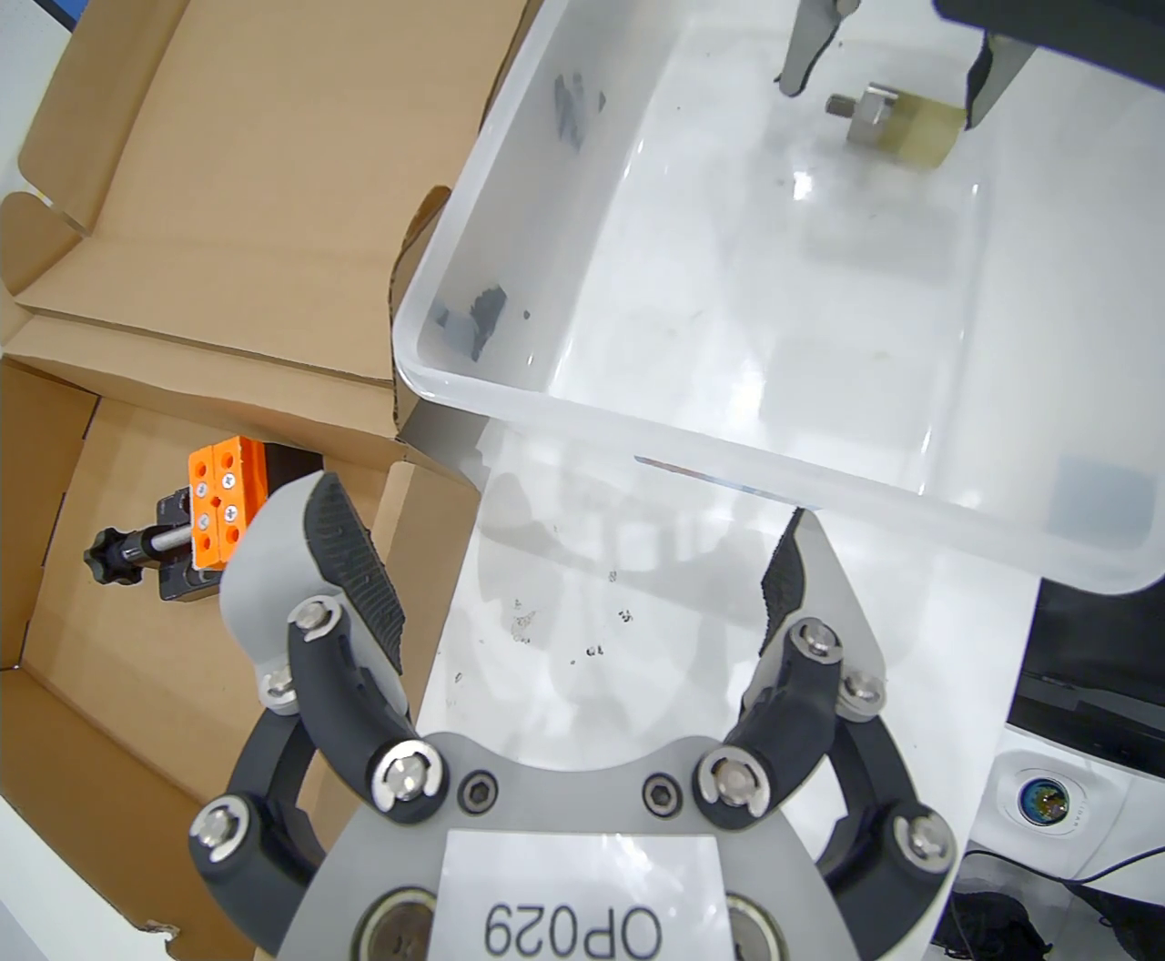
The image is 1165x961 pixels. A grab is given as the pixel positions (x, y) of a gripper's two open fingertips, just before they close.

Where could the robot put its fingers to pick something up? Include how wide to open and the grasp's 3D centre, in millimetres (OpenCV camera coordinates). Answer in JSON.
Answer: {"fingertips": [[915, 162], [924, 92]], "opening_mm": 44, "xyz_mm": [167, -168, 186]}

